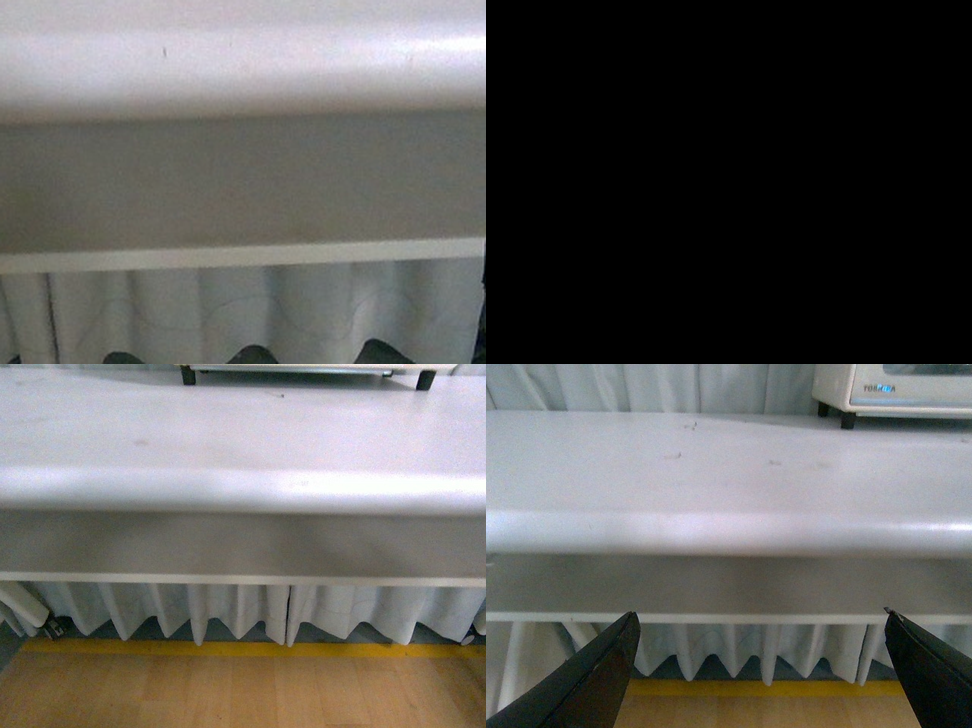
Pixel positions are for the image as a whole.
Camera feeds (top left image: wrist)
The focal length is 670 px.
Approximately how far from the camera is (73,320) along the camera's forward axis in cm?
79.0

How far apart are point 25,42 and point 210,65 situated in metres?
0.06

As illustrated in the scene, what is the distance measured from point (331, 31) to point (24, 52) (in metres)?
0.10

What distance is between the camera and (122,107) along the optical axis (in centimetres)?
22.2

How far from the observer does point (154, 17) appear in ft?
0.74

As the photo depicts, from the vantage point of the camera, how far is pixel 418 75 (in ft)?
0.75

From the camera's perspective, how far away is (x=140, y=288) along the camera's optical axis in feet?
2.69

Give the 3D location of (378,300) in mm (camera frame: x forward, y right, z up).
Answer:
(885, 166, -147)

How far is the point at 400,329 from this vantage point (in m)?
0.89

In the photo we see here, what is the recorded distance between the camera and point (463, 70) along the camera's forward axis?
0.23m

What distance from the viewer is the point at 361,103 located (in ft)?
0.77

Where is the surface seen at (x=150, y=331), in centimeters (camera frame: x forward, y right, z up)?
(84.2, -11.7, -18.7)

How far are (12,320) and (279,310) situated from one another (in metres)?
0.33

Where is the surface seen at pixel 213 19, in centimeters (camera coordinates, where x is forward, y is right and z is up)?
(22.5, -1.0, 5.6)

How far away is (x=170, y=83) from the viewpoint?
0.22m
